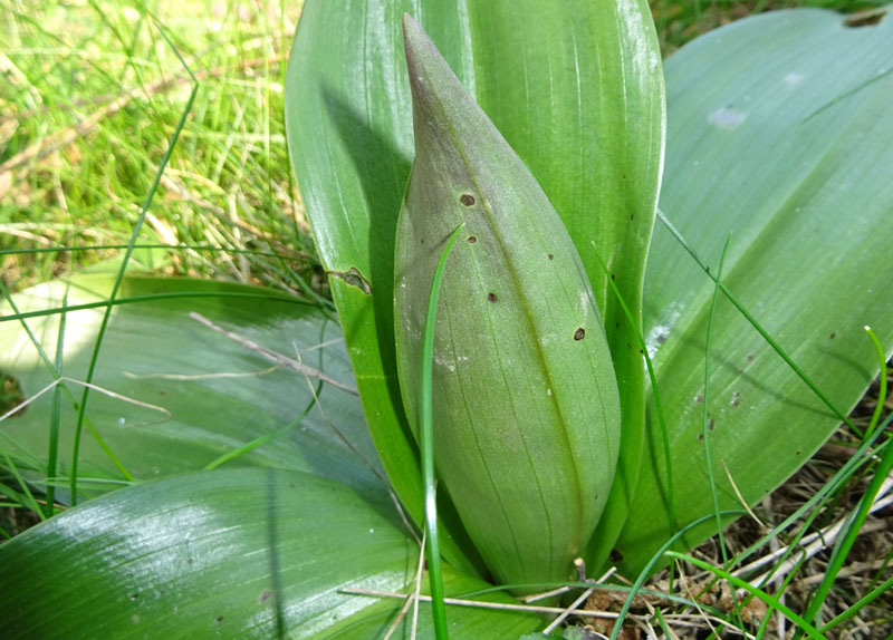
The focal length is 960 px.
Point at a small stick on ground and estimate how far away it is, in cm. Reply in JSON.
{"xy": [274, 356], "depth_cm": 22.6}
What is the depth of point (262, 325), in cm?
24.3
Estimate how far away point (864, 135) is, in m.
0.204
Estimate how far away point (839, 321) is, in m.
0.190
